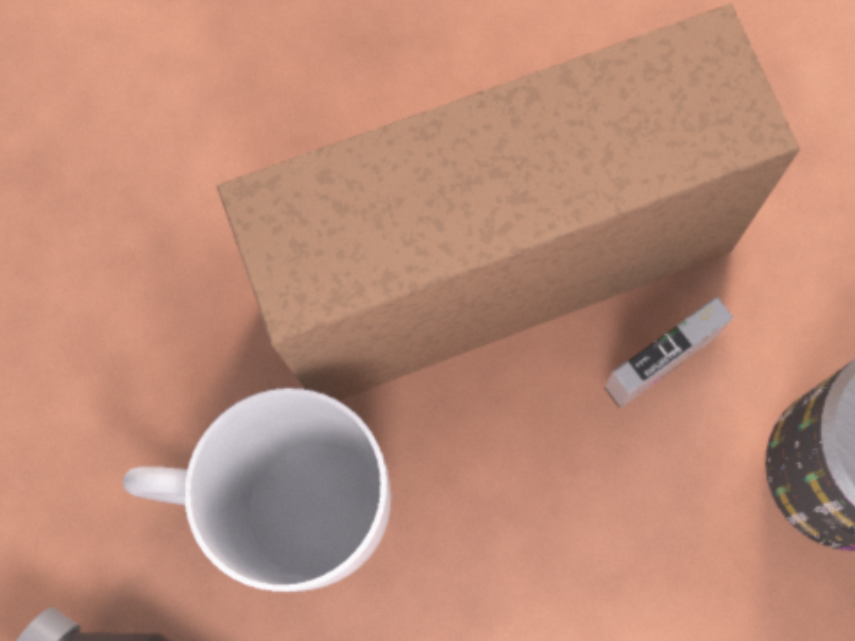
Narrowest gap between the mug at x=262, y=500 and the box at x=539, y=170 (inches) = 0.3
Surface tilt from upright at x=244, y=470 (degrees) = 7
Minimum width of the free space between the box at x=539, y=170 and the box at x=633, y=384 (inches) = 0.9
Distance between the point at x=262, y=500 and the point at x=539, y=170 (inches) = 8.3
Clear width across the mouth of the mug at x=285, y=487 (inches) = 2.8
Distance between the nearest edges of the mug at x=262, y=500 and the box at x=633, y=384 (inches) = 4.1
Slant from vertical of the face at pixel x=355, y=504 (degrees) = 90
